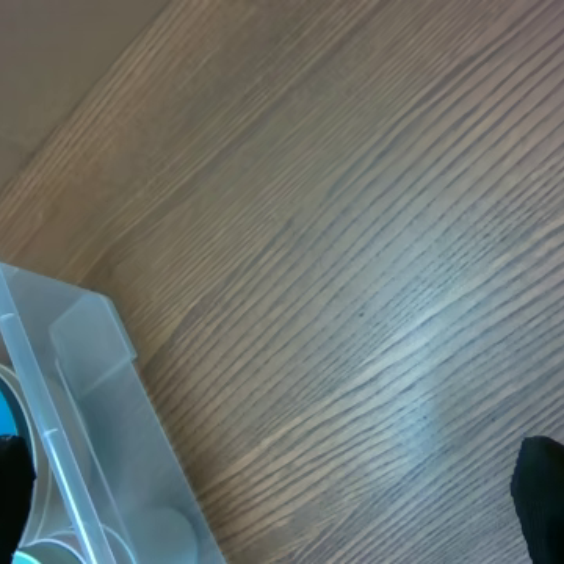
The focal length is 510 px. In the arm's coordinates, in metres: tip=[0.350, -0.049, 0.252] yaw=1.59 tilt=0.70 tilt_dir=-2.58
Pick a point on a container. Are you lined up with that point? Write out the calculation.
Container: at (118, 506)
Spot straight below the gripper: (426, 389)
Offset right in the picture: about -0.176 m
Offset up in the picture: about -0.071 m
Picture right, in the arm's axes = (cos(yaw), sin(yaw)) = (cos(1.59), sin(1.59)) = (-0.019, 1.000)
Picture up, in the arm's axes = (-sin(yaw), cos(yaw)) = (-1.000, -0.019)
Move = offset right * picture right + offset up * picture up = -0.176 * (-0.019, 1.000) + (-0.071) * (-1.000, -0.019) = (0.074, -0.175) m
New position = tip + move = (0.350, -0.049) + (0.074, -0.175) = (0.424, -0.224) m
Distance to move = sqrt(0.074^2 + (-0.175)^2) = 0.190 m
Lined up (within 0.02 m)? 0.190 >= 0.02, so no
